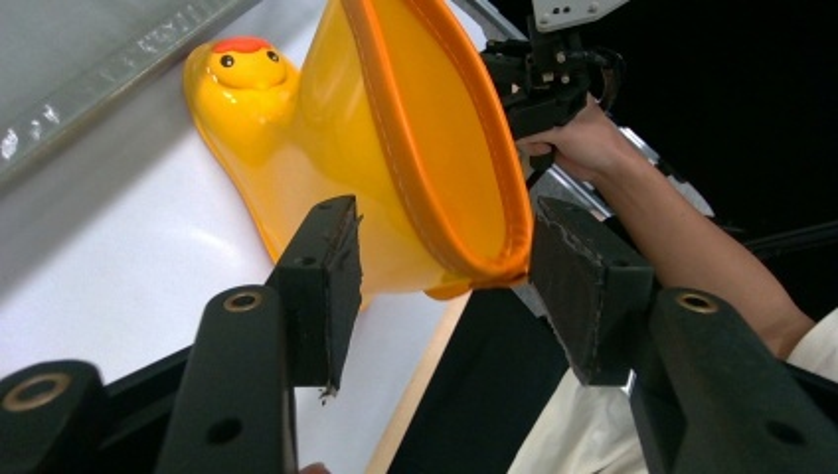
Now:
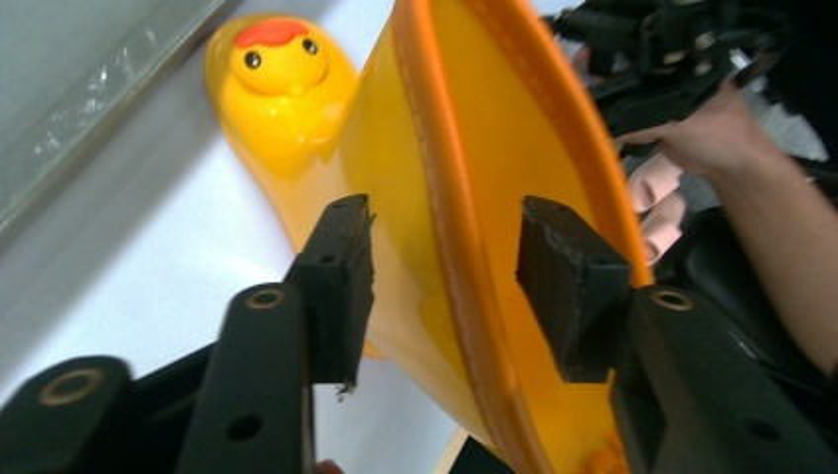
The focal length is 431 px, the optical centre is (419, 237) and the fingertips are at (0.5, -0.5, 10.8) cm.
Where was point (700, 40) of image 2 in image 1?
[558, 56]
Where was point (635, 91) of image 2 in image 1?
[524, 102]
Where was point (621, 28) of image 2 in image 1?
[512, 63]
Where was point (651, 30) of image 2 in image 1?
[531, 61]
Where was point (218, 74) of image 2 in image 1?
[195, 77]
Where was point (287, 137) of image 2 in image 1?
[253, 123]
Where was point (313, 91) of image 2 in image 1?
[275, 88]
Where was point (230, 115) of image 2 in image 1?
[203, 109]
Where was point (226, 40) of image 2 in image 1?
[205, 49]
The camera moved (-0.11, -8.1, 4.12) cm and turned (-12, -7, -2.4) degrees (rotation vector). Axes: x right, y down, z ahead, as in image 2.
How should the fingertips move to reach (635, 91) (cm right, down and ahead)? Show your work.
Same point in image 1: (524, 102)
Lens distortion: small
Without the rotation = (524, 102) rotated by (12, 7, 2.4) degrees = (604, -8)
Disparity in y = -8 − 91 = -99 px
Pixels from centre = -8 − 237 = -245 px
Depth = (focal length × move down − pixels from centre × move ahead) ÷ disparity = (431 × (-8.1) − (-245) × 4.12) ÷ (-99) = (-3491.1 − (-1009.4)) ÷ (-99) = -2481.7 ÷ (-99) = 25.1 cm
Right of the camera ≈ 12.7 cm
Down from the camera ≈ -8.6 cm
From the fingertips = (right, down, depth) − fingertips = (12.7, -8.6, 25.1) − (0.5, -0.5, 10.8) = (12.2, -8.1, 14.3) cm
Would the fingertips close on that exact spot? no
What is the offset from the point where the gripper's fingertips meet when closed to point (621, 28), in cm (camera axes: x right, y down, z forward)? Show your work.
Same point in image 1: (512, 63)
Lens distortion: small
Without the rotation = (512, 63) rotated by (12, 7, 2.4) degrees = (595, -57)
Disparity in y = -57 − 28 = -85 px
Pixels from centre = -57 − 237 = -294 px
Depth = (focal length × move down − pixels from centre × move ahead) ÷ disparity = (431 × (-8.1) − (-294) × 4.12) ÷ (-85) = (-3491.1 − (-1211.28)) ÷ (-85) = -2279.82 ÷ (-85) = 26.8 cm
Right of the camera ≈ 12.7 cm
Down from the camera ≈ -13.2 cm
From the fingertips = (right, down, depth) − fingertips = (12.7, -13.2, 26.8) − (0.5, -0.5, 10.8) = (12.2, -12.7, 16.0) cm
Would the fingertips close on that exact spot? no
